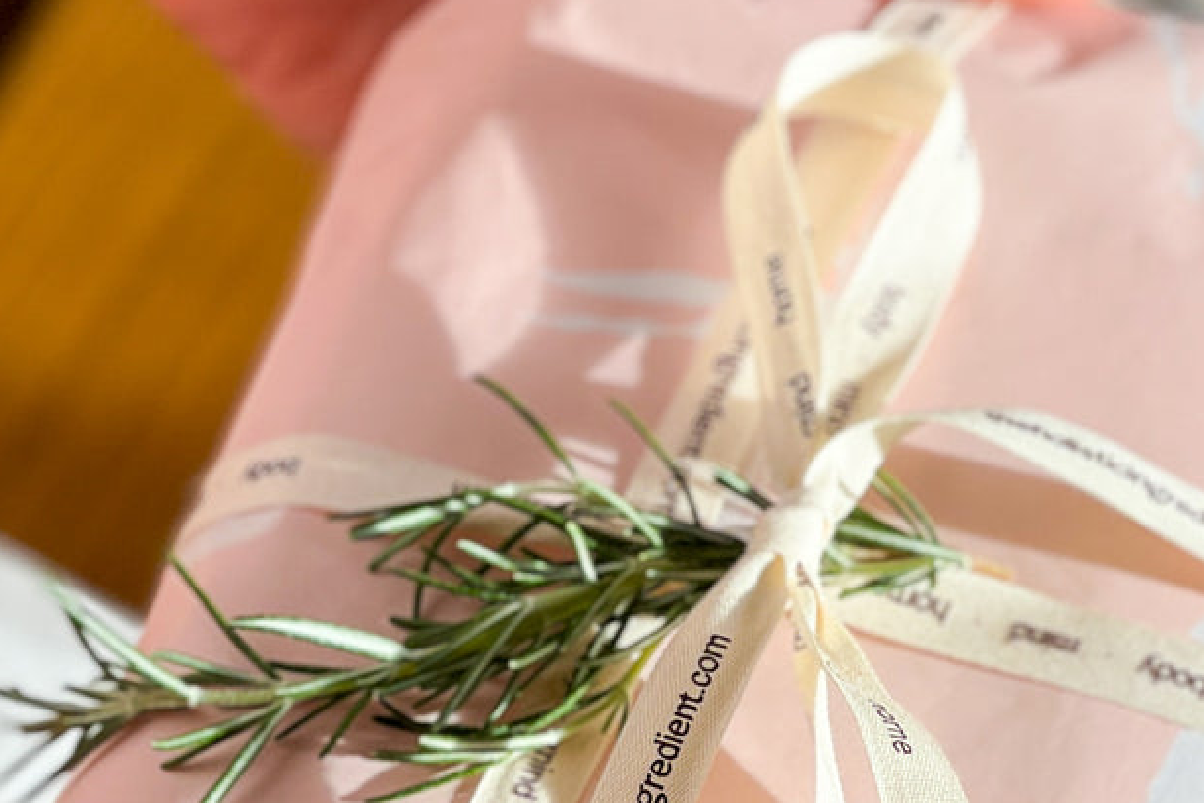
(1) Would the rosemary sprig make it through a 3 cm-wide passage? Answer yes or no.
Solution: No
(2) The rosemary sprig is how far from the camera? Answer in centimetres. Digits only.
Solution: 35.5
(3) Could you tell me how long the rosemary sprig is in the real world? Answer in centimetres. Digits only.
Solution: 10.6
